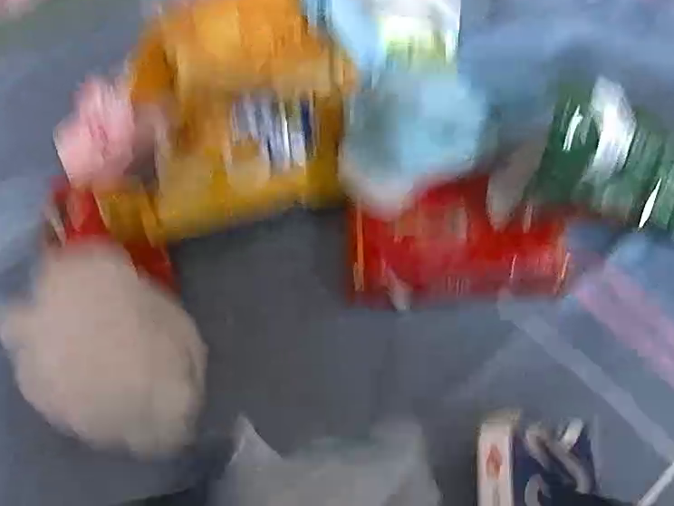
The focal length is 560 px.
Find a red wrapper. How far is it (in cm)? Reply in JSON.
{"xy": [436, 251], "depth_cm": 22.6}
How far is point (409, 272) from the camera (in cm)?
22.3
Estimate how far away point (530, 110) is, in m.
0.310
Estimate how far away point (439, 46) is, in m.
0.313
